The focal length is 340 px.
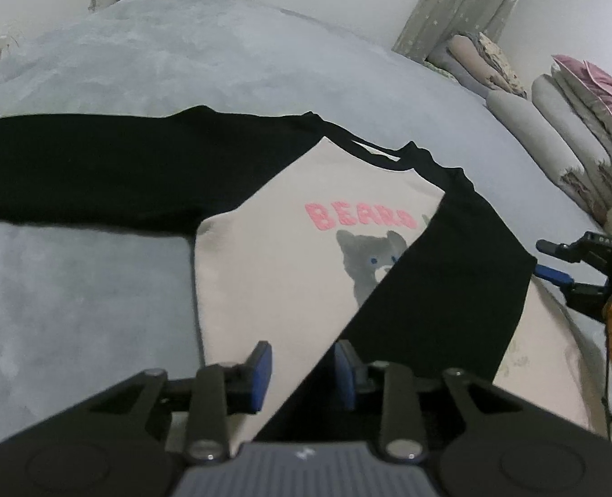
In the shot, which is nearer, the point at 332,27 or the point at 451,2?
the point at 332,27

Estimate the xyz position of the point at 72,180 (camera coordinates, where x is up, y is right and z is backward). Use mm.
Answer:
(48, -155, -181)

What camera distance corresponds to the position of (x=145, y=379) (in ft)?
0.276

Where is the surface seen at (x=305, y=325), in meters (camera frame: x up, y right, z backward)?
(-0.043, 0.000, -0.187)

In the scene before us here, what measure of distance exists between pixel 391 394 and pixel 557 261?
52.1 cm

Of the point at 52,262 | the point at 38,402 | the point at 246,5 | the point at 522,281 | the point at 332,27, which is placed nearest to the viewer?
the point at 38,402

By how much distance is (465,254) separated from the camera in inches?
11.59

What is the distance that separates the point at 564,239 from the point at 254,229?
637 millimetres

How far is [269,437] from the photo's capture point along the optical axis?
0.429 feet

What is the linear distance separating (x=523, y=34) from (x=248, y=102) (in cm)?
256.3

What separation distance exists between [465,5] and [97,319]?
2.680 metres

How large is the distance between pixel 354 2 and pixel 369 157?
87.05 inches

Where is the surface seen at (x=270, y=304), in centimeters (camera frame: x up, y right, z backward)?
(-3.1, -2.0, -18.7)

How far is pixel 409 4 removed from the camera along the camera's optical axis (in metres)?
1.845

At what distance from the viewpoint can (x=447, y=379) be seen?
0.086 metres

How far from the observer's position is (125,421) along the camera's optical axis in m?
0.061

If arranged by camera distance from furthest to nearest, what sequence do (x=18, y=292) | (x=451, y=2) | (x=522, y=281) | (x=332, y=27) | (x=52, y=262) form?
1. (x=451, y=2)
2. (x=332, y=27)
3. (x=522, y=281)
4. (x=52, y=262)
5. (x=18, y=292)

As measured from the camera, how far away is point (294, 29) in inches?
30.63

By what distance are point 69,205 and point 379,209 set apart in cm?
24.5

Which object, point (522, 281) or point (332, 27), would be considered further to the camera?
point (332, 27)

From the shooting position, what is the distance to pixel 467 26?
6.089 ft

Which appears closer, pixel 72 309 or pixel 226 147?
pixel 72 309

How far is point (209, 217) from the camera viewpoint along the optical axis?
20.3 centimetres
